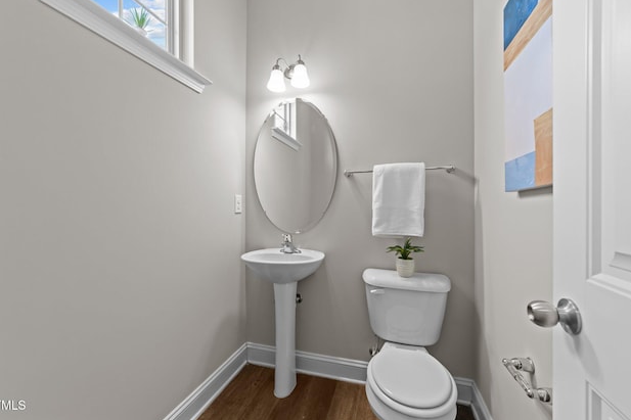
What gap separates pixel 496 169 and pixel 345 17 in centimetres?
128

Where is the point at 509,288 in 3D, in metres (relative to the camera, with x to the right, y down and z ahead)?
(0.74, 0.30, 1.04)

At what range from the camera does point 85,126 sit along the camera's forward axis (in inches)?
37.5

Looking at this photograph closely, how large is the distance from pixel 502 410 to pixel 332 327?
0.91 m

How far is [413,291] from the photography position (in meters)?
1.41

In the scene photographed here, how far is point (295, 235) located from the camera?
182 cm

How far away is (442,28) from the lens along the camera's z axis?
1.53 metres

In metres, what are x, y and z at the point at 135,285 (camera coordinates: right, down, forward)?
(-0.73, 0.31, 1.14)

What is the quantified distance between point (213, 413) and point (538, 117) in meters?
1.91

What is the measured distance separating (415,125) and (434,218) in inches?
21.3

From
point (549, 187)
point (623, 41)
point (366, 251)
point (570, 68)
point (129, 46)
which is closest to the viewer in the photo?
point (623, 41)

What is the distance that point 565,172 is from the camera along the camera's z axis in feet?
1.62

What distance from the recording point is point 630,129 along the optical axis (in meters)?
0.36

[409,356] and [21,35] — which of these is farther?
[409,356]

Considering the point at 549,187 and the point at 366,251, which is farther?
the point at 366,251

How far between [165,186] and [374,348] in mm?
1438

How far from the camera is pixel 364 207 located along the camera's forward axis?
167 cm

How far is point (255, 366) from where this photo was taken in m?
1.88

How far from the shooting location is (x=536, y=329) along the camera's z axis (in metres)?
0.84

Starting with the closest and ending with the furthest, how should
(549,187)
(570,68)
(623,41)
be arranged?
(623,41) < (570,68) < (549,187)

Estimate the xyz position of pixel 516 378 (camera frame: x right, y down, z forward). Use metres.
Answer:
(0.60, 0.50, 0.82)

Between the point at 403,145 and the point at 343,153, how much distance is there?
360mm

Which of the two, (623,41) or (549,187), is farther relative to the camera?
(549,187)
